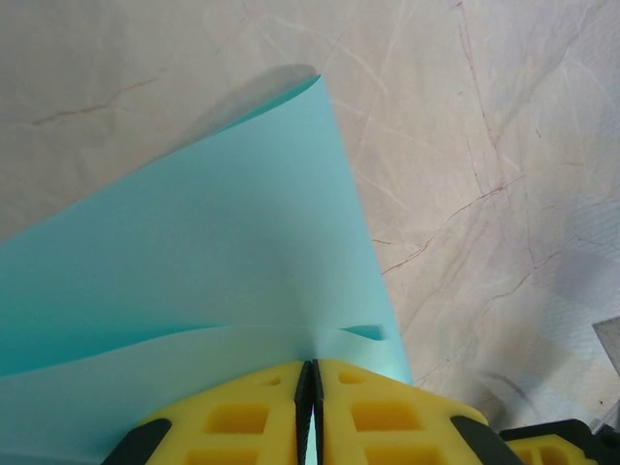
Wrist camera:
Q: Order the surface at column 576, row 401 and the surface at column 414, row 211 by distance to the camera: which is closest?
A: the surface at column 414, row 211
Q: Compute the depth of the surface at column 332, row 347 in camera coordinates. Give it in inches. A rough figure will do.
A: approximately 4 inches
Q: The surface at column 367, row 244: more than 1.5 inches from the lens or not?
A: yes
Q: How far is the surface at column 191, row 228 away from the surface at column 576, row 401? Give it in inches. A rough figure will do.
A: approximately 13 inches
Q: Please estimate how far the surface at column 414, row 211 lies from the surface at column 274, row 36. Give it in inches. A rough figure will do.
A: approximately 2 inches
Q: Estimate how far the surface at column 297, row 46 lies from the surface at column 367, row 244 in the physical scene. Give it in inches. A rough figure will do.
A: approximately 2 inches
